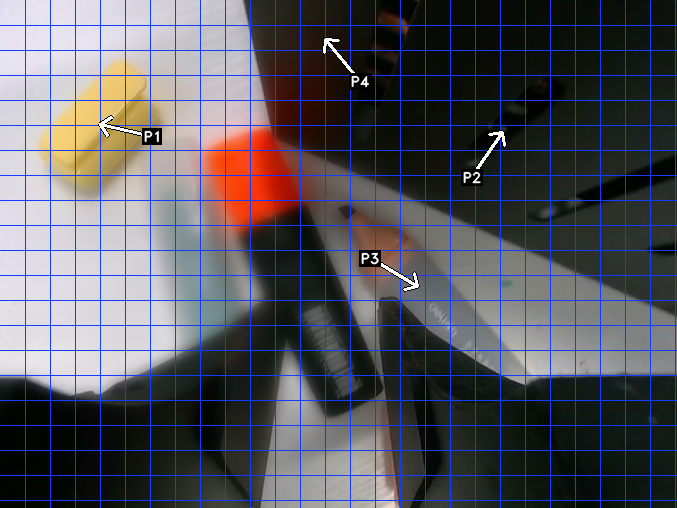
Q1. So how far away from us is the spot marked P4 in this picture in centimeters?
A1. 9.7

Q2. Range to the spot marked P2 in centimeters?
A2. 10.2

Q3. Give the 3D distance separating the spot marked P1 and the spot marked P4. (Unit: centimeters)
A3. 9.8

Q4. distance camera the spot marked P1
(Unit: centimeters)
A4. 15.3

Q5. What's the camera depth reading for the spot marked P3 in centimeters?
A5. 16.1

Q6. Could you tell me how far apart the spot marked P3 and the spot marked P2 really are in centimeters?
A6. 7.2

